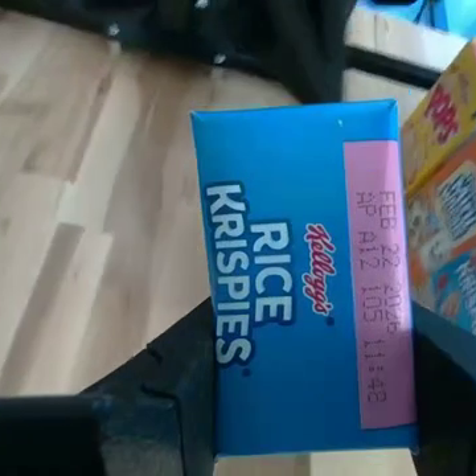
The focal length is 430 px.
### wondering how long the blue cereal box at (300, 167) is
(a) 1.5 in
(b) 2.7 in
b

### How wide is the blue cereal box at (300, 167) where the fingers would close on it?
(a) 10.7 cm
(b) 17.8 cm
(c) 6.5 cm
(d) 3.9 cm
d

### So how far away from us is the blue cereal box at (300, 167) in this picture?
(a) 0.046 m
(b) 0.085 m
b

